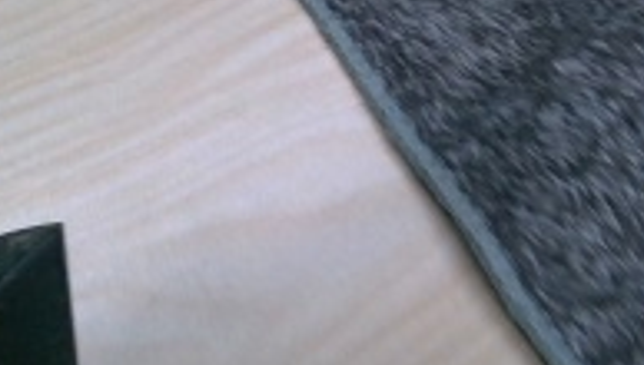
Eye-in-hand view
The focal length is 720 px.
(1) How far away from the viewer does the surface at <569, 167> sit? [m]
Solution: About 0.171 meters.
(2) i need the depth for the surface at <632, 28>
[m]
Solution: About 0.193 meters.
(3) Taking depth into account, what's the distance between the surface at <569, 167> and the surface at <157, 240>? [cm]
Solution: About 9.7 centimeters.
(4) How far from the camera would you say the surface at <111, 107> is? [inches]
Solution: About 6.8 inches.
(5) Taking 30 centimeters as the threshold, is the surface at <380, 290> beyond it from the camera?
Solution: No.
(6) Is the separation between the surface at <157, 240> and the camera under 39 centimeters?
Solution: Yes.
